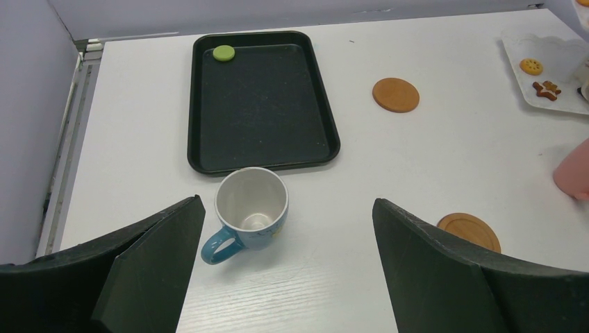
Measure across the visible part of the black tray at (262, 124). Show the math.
Physical size ≈ 24.3 cm
Edge pixels: (190, 105), (327, 99)
Size in the image = √((327 − 190)² + (105 − 99)²) = 137 px
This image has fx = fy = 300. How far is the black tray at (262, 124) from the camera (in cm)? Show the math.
Depth = focal length × physical size / size in the image = 300 × 24.3 / 137 = 53.2 cm
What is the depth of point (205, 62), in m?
0.607
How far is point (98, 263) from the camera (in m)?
0.071
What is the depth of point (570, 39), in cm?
70.5
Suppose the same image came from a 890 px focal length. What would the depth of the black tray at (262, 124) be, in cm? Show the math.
Depth = focal length × physical size / size in the image = 890 × 24.3 / 137 = 157.9 cm
